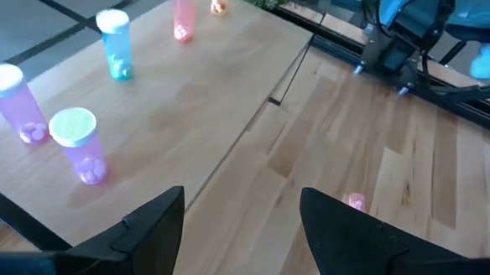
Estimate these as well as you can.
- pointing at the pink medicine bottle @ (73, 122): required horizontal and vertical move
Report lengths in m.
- 0.102 meters left and 0.016 meters up, roughly.
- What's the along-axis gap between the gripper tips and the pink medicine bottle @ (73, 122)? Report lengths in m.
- 0.065 meters from the fingertips.
